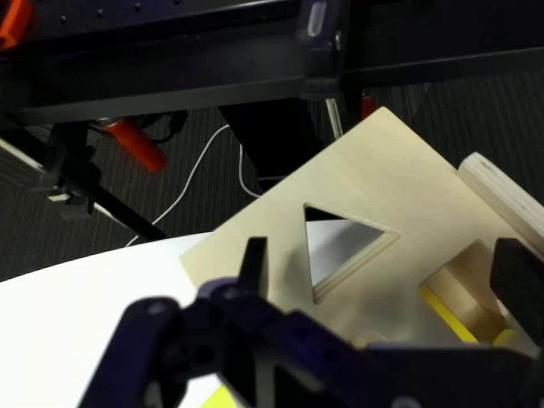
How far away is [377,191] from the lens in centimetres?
18.3

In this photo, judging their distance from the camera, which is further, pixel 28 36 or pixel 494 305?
pixel 28 36

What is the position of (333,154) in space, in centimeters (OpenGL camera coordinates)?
(2.9, 2.4, -19.5)

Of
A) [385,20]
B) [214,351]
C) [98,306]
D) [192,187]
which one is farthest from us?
[192,187]

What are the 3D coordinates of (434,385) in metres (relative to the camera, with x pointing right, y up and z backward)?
(0.033, -0.037, -0.082)

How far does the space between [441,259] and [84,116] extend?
0.713 ft

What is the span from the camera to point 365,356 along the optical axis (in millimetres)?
82

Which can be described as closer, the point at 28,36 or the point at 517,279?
the point at 517,279

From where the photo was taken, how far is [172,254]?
1.151 feet

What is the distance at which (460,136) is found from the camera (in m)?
1.137

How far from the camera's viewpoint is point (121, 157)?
1.458 meters

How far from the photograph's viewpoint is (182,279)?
1.111ft

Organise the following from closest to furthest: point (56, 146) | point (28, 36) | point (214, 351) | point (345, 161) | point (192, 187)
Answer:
point (214, 351)
point (345, 161)
point (28, 36)
point (56, 146)
point (192, 187)

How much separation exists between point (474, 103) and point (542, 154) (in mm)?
238

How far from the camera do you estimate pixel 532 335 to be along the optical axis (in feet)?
0.419

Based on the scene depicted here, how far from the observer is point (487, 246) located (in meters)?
0.164

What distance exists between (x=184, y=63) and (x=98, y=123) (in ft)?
0.470

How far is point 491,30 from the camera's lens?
0.631 feet

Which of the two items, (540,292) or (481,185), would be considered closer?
(540,292)

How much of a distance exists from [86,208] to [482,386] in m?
0.297

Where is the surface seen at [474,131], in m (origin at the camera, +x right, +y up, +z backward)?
(0.566, 0.204, -1.131)

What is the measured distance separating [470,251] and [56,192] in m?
0.265

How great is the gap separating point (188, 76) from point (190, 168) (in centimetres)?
115.5
